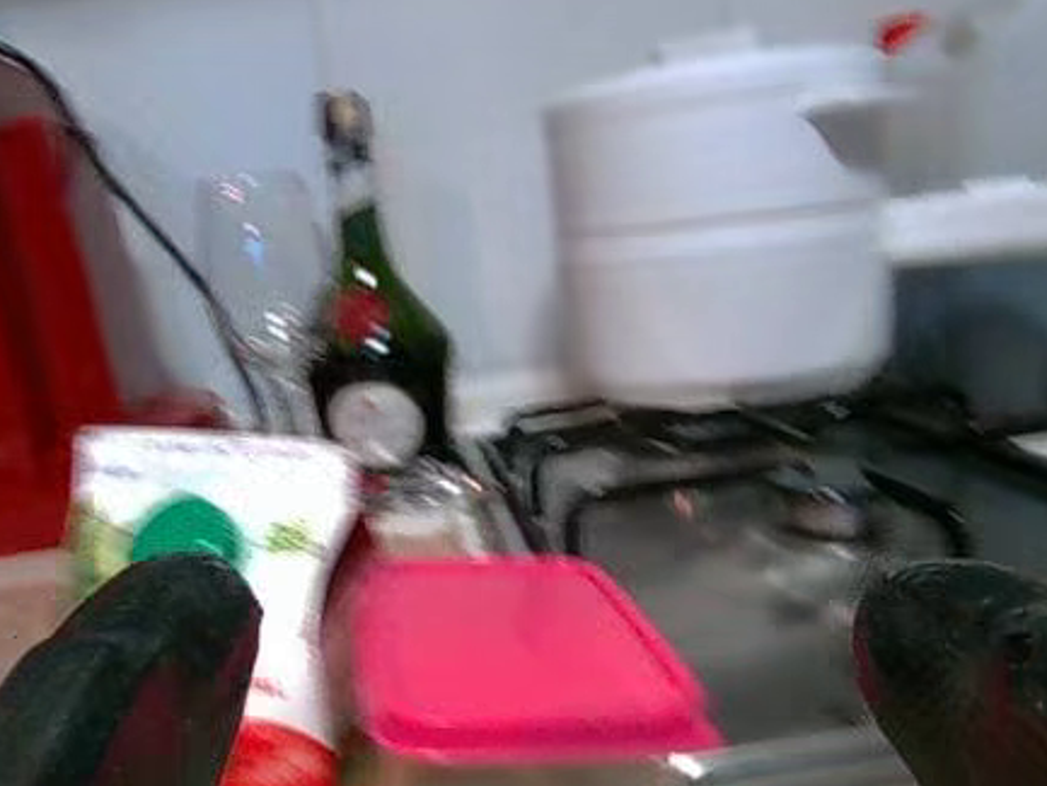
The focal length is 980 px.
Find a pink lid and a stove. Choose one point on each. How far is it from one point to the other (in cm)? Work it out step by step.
Pink lid: pixel (494, 661), depth ≈ 20.7 cm
Stove: pixel (748, 523), depth ≈ 42.6 cm
Difference in the image plane ≈ 11.9 cm
Depth difference = 42.6 − 20.7 = 21.9 cm
Distance = √(difference in the image plane² + depth difference²) = √(11.9² + 21.9²) = 24.9 cm
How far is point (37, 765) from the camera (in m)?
0.063
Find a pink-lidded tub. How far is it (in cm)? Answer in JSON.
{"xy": [525, 704], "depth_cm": 18.9}
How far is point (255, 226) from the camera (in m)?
0.615
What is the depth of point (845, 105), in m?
0.467
